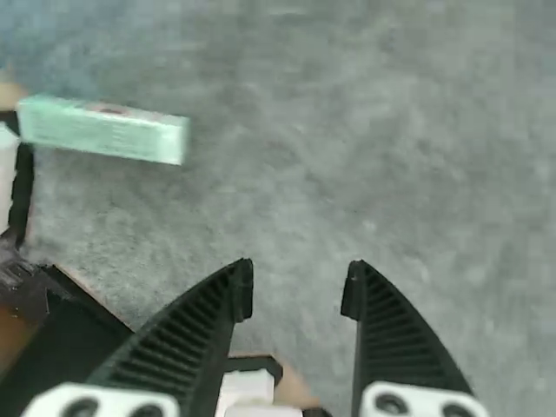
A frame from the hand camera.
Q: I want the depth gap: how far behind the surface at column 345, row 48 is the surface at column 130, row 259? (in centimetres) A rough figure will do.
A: 4 centimetres
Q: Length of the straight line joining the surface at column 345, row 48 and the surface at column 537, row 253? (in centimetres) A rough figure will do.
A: 13 centimetres
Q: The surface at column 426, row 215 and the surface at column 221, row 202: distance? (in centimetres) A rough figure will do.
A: 9 centimetres
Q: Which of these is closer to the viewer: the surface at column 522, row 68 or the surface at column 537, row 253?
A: the surface at column 522, row 68
